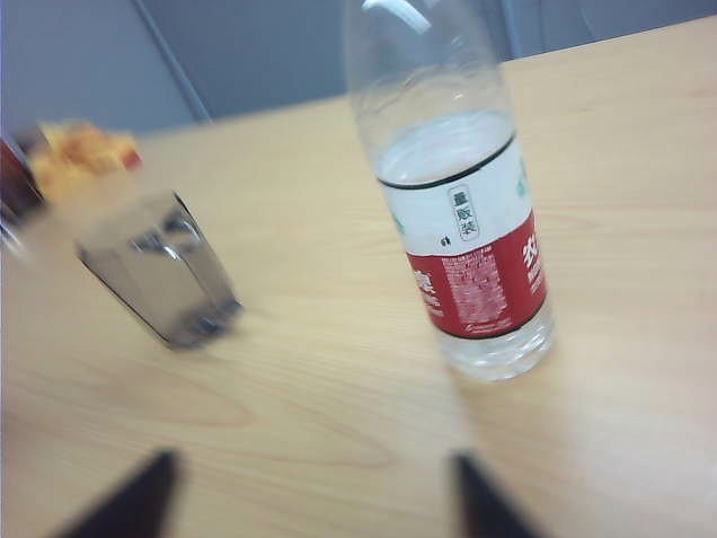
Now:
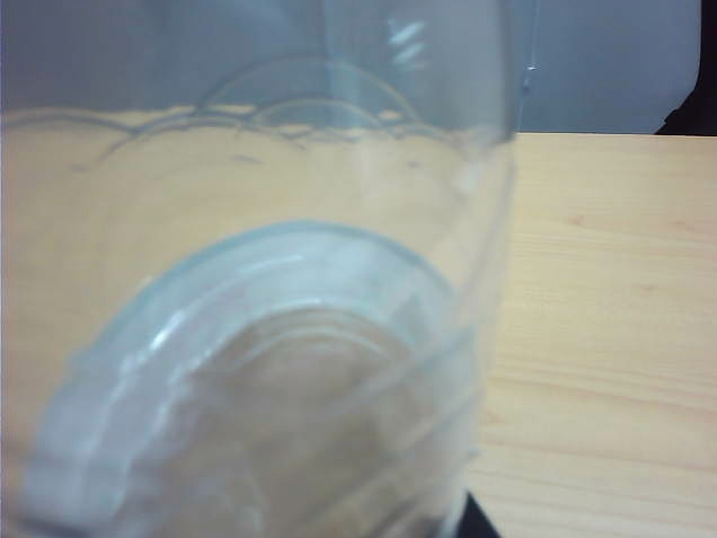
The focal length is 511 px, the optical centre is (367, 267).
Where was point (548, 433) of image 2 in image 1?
[631, 229]
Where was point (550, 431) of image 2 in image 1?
[633, 228]
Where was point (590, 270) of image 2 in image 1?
[697, 130]
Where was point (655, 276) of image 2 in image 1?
out of view
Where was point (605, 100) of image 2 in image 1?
out of view
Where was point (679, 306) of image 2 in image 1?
out of view
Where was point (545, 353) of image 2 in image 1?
[642, 188]
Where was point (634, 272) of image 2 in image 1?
out of view
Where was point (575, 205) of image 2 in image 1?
[701, 83]
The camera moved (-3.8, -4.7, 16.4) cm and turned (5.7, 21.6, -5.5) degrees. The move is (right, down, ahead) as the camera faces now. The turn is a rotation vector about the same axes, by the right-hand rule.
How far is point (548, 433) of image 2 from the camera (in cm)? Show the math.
Same point in image 1: (631, 229)
Lens distortion: small
Without the rotation = (631, 229) rotated by (-5.7, -21.6, 5.5) degrees = (418, 296)
Shift in y = 296 - 433 = -137 px
Pixels from centre = 296 - 267 = 29 px
Depth = (focal length * move down - pixels from centre * move ahead) / shift = (511 * (-4.7) - 29 * 16.4) / (-137) = (-2401.7 - 475.6) / (-137) = -2877.3 / (-137) = 21.0 cm
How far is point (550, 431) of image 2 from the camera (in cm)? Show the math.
Same point in image 1: (633, 228)
Lens distortion: small
Without the rotation = (633, 228) rotated by (-5.7, -21.6, 5.5) degrees = (420, 295)
Shift in y = 295 - 431 = -136 px
Pixels from centre = 295 - 267 = 28 px
Depth = (focal length * move down - pixels from centre * move ahead) / shift = (511 * (-4.7) - 28 * 16.4) / (-136) = (-2401.7 - 459.2) / (-136) = -2860.9 / (-136) = 21.0 cm
